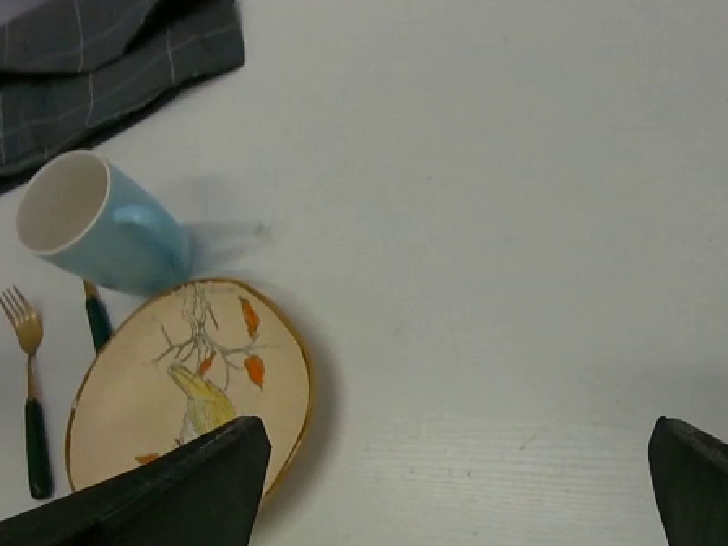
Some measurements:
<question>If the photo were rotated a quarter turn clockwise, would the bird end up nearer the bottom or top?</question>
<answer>Top</answer>
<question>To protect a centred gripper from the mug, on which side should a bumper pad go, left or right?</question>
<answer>Left</answer>
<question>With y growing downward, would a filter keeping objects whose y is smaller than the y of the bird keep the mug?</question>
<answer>Yes</answer>
